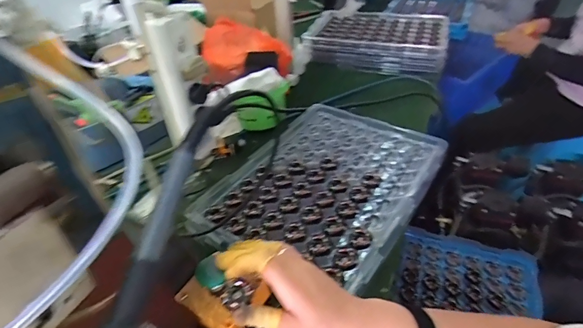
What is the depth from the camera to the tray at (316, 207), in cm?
57.4
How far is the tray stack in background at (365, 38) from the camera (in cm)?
103.9
